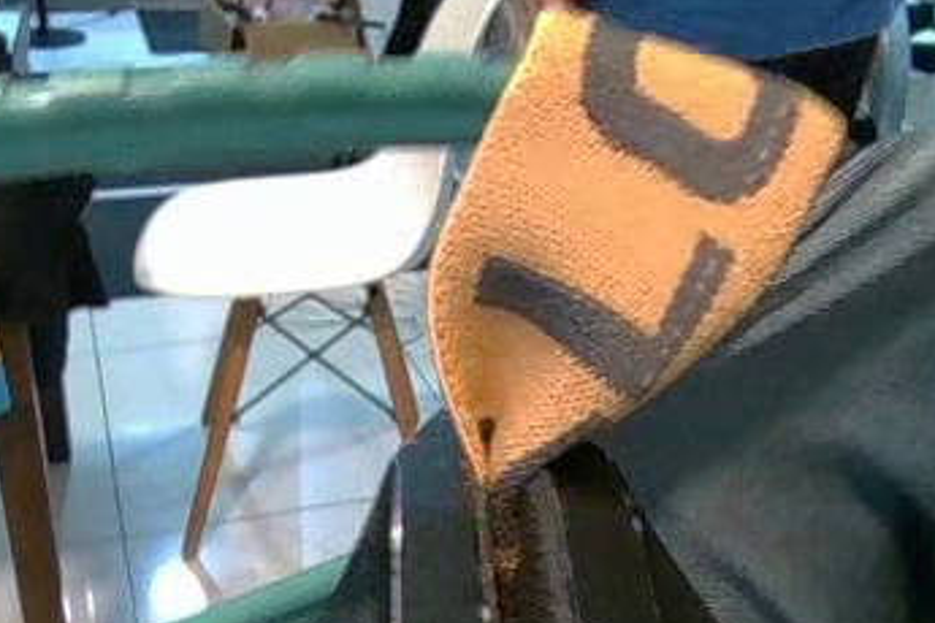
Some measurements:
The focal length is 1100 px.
Operator: How much is the width of the cloth at (646, 172)?
Robot: Approx. 22 mm
Operator: What's the camera's distance to the cloth at (646, 172)?
Robot: Approx. 81 mm
Operator: Length of the cloth at (646, 172)?
Robot: Approx. 36 mm
